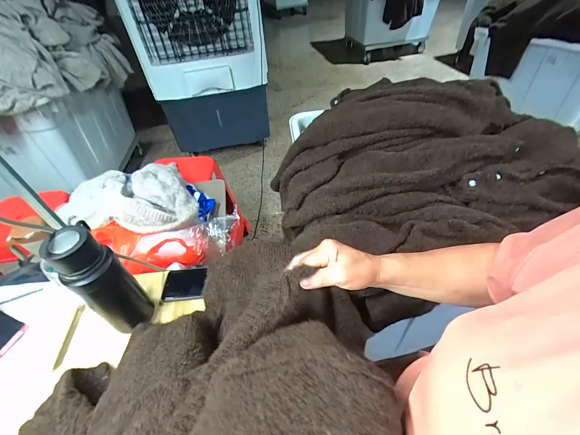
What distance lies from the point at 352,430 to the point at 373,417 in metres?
0.02

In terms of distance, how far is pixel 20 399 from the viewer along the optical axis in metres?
0.53

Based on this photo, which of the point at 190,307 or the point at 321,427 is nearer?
the point at 321,427

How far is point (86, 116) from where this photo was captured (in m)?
1.47

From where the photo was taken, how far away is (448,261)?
0.36m

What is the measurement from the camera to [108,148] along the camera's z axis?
1.63m

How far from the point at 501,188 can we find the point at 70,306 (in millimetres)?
944

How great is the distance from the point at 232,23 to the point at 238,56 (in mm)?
210

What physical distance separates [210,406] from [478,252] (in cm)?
35.1

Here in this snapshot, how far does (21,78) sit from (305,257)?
1.43 meters

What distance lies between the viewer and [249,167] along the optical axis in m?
1.94

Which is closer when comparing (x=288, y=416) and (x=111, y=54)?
(x=288, y=416)

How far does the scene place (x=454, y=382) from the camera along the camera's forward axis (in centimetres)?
23.6

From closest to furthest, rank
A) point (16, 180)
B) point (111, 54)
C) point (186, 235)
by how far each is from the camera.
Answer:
point (16, 180) → point (186, 235) → point (111, 54)

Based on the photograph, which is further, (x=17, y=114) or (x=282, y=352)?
(x=17, y=114)

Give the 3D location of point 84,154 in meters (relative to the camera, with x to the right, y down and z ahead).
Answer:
(-1.034, -0.320, 1.478)

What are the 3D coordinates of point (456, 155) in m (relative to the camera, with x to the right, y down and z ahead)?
(0.362, -0.134, 0.638)

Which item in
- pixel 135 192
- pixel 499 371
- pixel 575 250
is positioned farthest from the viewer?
pixel 135 192

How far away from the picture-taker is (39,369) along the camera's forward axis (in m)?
0.55

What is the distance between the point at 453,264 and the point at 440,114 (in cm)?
49.8

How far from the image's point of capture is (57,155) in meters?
1.38

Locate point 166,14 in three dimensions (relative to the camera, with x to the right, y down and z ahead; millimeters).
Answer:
(-671, -1102, 1592)

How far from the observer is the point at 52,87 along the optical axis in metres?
1.21
